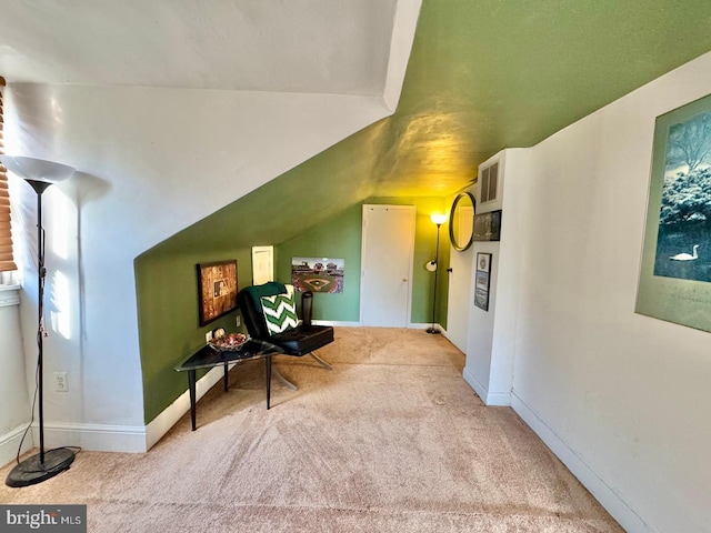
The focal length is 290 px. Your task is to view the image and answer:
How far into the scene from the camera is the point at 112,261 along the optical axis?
66.3 inches

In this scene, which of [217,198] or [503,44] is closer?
[503,44]

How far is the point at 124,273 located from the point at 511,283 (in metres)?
2.71

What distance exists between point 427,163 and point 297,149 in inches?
60.3

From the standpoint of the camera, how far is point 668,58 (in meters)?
1.13

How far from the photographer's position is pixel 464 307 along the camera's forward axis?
350 centimetres

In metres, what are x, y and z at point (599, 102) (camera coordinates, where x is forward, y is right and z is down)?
(1.50, 1.29, -0.86)

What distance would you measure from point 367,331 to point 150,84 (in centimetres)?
358

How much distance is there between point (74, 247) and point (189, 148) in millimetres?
903

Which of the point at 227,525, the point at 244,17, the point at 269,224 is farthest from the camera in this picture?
the point at 269,224

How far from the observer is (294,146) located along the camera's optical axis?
162 centimetres

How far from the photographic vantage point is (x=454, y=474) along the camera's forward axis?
1.64 meters

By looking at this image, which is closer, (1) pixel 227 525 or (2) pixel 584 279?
(1) pixel 227 525

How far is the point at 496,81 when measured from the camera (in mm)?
1362

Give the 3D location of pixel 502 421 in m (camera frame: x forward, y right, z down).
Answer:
(2.16, 1.12, 1.17)

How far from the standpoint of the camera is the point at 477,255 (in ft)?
8.89

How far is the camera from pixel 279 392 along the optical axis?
2.50 meters

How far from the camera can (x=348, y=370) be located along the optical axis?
2.97 meters

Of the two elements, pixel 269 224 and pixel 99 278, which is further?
pixel 269 224

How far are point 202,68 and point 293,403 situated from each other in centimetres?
230

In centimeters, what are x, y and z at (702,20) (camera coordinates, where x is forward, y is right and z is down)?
(95, 116, -82)

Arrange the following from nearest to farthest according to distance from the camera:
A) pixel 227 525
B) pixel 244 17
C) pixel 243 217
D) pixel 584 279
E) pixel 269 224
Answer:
pixel 244 17 → pixel 227 525 → pixel 584 279 → pixel 243 217 → pixel 269 224

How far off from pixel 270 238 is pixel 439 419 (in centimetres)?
261
